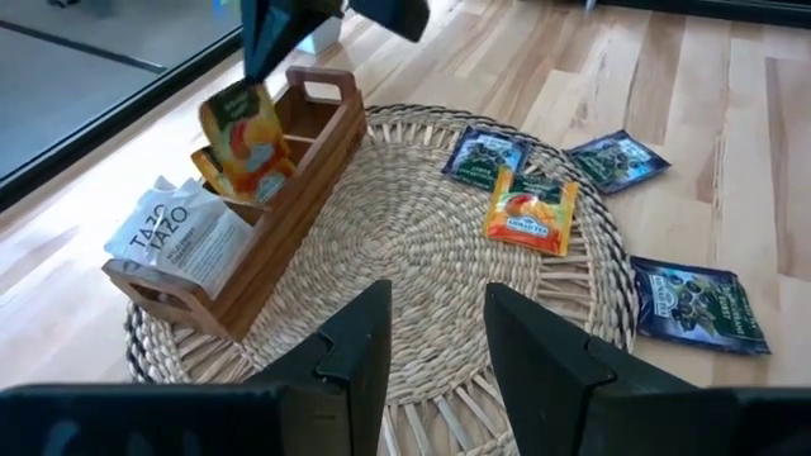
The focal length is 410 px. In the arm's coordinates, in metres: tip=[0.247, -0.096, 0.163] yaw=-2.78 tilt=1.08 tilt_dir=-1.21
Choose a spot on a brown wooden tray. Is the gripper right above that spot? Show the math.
Brown wooden tray: at (273, 221)
Going straight down, the gripper lands: below the picture
Offset right in the picture ≈ -0.107 m
Offset up in the picture ≈ 0.144 m
Picture right, in the arm's axes = (cos(yaw), sin(yaw)) = (cos(-2.78), sin(-2.78)) = (-0.935, -0.354)
Picture up, in the arm's axes = (-sin(yaw), cos(yaw)) = (0.354, -0.935)
Move = offset right × picture right + offset up × picture up = -0.107 × (-0.935, -0.354) + 0.144 × (0.354, -0.935) = (0.151, -0.097) m
Goal = tip + move = (0.247, -0.096) + (0.151, -0.097) = (0.398, -0.193) m
Length of the move = √(0.151² + (-0.097)²) = 0.179 m
Lined up (within 0.02 m)? 0.179 ≥ 0.02, so no
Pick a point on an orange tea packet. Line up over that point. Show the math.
Orange tea packet: at (250, 137)
Going straight down, the gripper lands: below the picture
Offset right in the picture ≈ -0.131 m
Offset up in the picture ≈ 0.202 m
Picture right, in the arm's axes = (cos(yaw), sin(yaw)) = (cos(-2.78), sin(-2.78)) = (-0.935, -0.354)
Picture up, in the arm's axes = (-sin(yaw), cos(yaw)) = (0.354, -0.935)
Move = offset right × picture right + offset up × picture up = -0.131 × (-0.935, -0.354) + 0.202 × (0.354, -0.935) = (0.194, -0.142) m
Goal = tip + move = (0.247, -0.096) + (0.194, -0.142) = (0.441, -0.238) m
Length of the move = √(0.194² + (-0.142)²) = 0.240 m
Lined up already (within 0.02 m)? 0.240 ≥ 0.02, so no
